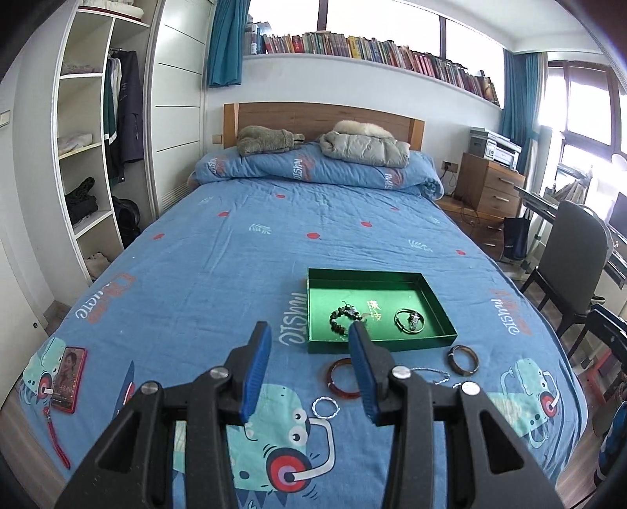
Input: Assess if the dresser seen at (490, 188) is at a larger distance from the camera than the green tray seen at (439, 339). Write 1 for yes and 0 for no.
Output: 1
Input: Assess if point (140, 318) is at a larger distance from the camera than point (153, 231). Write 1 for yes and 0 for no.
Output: 0
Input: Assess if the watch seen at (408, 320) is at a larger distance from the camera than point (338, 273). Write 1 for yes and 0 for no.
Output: 0
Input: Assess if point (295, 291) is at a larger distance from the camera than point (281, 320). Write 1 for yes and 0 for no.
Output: 1
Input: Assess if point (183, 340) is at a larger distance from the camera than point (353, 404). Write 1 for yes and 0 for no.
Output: 1
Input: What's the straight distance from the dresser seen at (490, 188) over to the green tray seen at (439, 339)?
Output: ~170.0 cm
